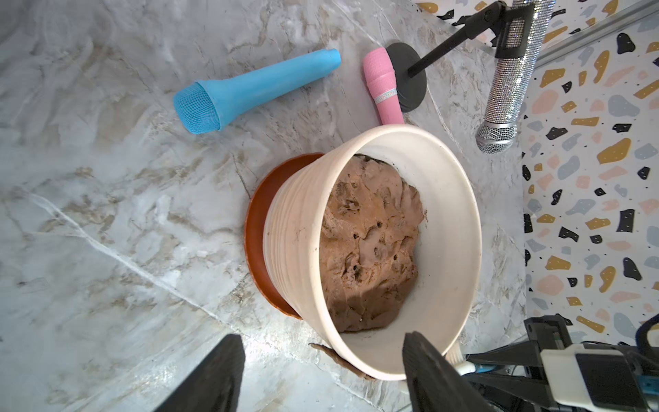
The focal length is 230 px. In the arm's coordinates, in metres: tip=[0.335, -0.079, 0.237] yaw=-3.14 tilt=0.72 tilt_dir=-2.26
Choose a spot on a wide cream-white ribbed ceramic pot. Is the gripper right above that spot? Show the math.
Wide cream-white ribbed ceramic pot: at (296, 232)
Where the gripper would land: (238, 268)
Error right in the image ≈ 0.020 m
Error up in the image ≈ 0.042 m
Image right, in the arm's axes = (cos(yaw), sin(yaw)) = (cos(-3.14), sin(-3.14)) = (-1.000, -0.002)
Image up, in the arm's axes = (-sin(yaw), cos(yaw)) = (0.002, -1.000)
Move = error right · image right + error up · image up = 0.020 · (-1.000, -0.002) + 0.042 · (0.002, -1.000) = (-0.020, -0.042) m
Goal = tip + move = (0.335, -0.079) + (-0.020, -0.042) = (0.315, -0.121) m
Length of the move = √((-0.020)² + (-0.042)²) = 0.047 m
Lined up (within 0.02 m)? 0.047 ≥ 0.02, so no
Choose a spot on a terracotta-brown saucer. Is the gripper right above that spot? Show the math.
Terracotta-brown saucer: at (256, 236)
Where the gripper would land: (238, 268)
Error right in the image ≈ 0.020 m
Error up in the image ≈ 0.037 m
Image right, in the arm's axes = (cos(yaw), sin(yaw)) = (cos(-3.14), sin(-3.14)) = (-1.000, -0.002)
Image up, in the arm's axes = (-sin(yaw), cos(yaw)) = (0.002, -1.000)
Move = error right · image right + error up · image up = 0.020 · (-1.000, -0.002) + 0.037 · (0.002, -1.000) = (-0.020, -0.037) m
Goal = tip + move = (0.335, -0.079) + (-0.020, -0.037) = (0.315, -0.116) m
Length of the move = √((-0.020)² + (-0.037)²) = 0.042 m
Lined up (within 0.02 m)? 0.042 ≥ 0.02, so no
